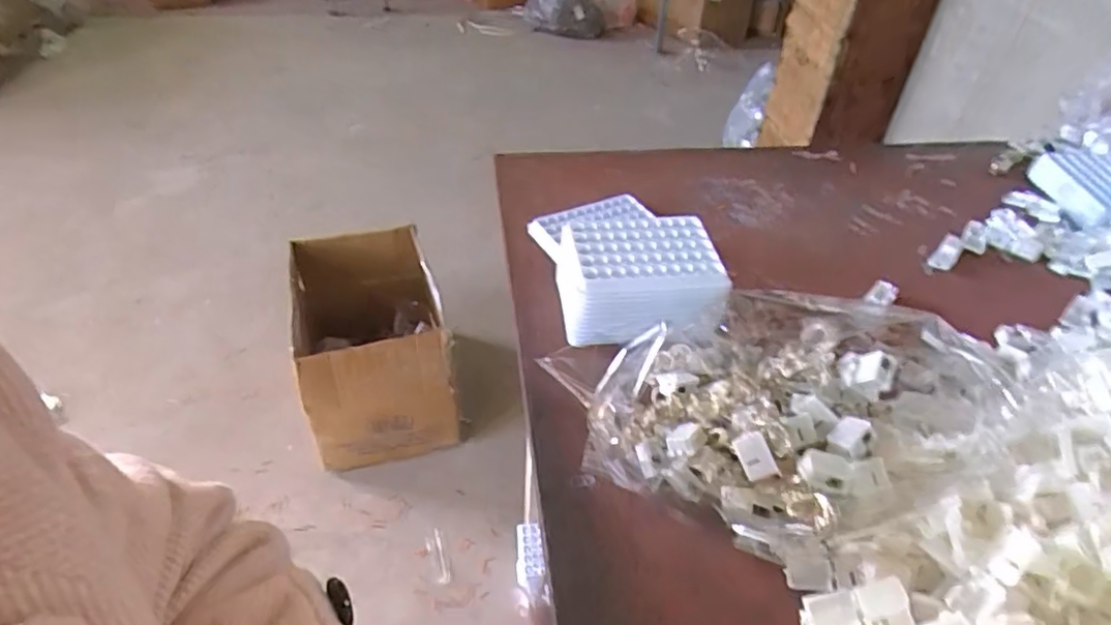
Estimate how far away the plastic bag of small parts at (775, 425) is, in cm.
45.5
